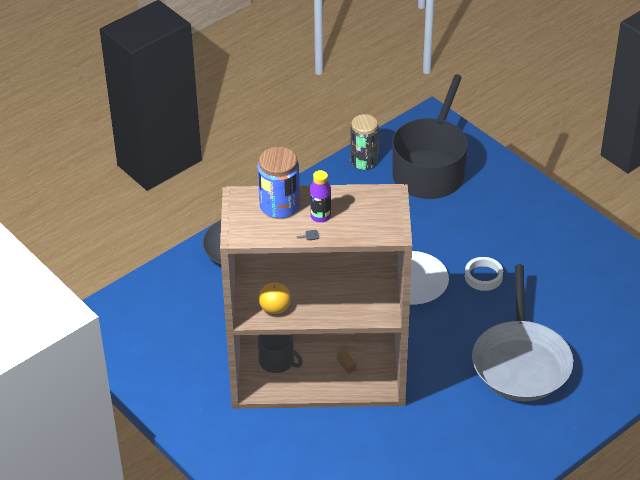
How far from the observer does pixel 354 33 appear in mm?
5867

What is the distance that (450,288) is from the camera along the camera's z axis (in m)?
4.081

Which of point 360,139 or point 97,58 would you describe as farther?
point 97,58

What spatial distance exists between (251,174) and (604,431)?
192.9cm

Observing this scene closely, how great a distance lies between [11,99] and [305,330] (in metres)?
2.356

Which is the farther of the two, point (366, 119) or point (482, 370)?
point (366, 119)

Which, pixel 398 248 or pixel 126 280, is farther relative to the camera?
pixel 126 280

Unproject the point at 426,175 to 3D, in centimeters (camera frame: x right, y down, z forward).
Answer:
(28.0, -16.9, 425.3)

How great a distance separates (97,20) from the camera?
5936 mm

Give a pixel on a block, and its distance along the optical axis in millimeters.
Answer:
(346, 361), 3856 millimeters

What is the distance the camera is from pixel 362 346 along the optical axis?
3.924 m

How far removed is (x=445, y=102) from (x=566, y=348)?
85.8 centimetres

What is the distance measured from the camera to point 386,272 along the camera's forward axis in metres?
3.740

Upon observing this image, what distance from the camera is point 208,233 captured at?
418.1cm

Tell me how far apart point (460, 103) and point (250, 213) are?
7.239 ft

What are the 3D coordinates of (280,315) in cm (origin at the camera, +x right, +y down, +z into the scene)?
(-8.9, 17.0, 364.8)

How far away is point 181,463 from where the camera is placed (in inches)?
145.56

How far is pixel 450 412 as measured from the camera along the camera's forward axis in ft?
12.455
